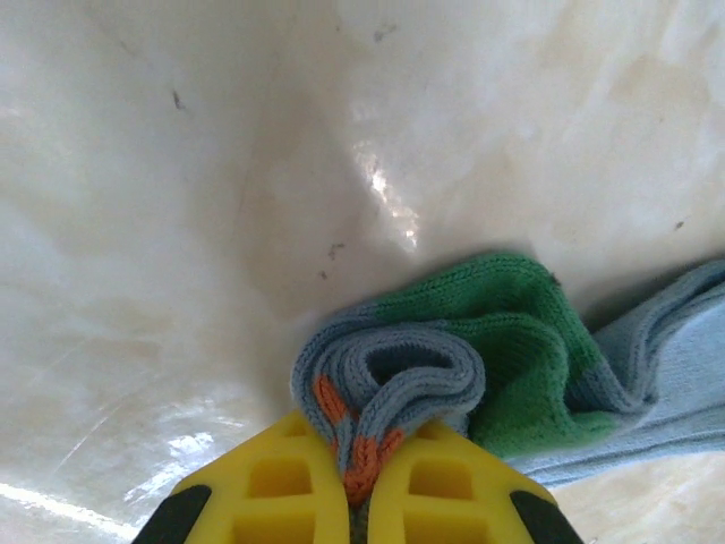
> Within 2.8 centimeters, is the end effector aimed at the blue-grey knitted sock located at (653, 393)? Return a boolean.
False
